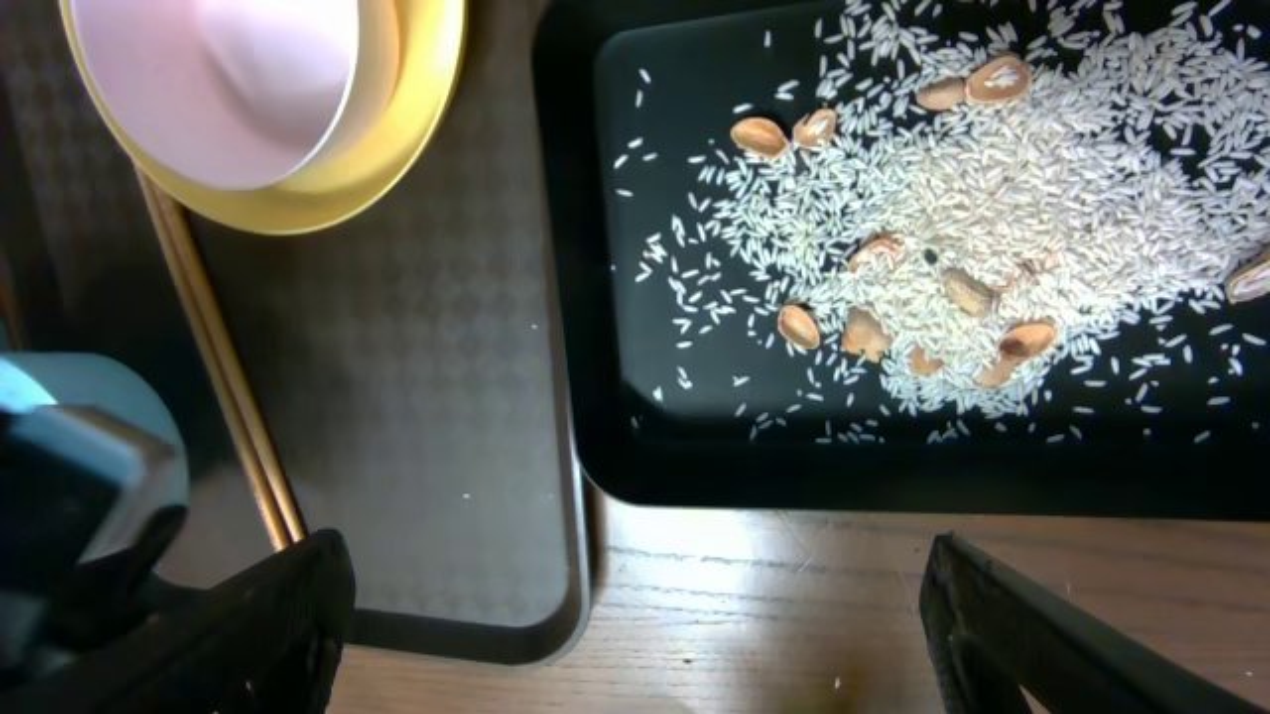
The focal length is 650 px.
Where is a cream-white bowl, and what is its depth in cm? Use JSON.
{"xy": [245, 86], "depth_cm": 27.4}
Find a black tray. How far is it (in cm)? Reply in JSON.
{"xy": [667, 455], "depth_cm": 27.7}
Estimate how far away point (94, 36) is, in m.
0.24
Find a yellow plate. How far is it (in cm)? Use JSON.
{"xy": [332, 189], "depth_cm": 27.1}
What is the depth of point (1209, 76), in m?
0.20
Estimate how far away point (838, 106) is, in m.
0.23
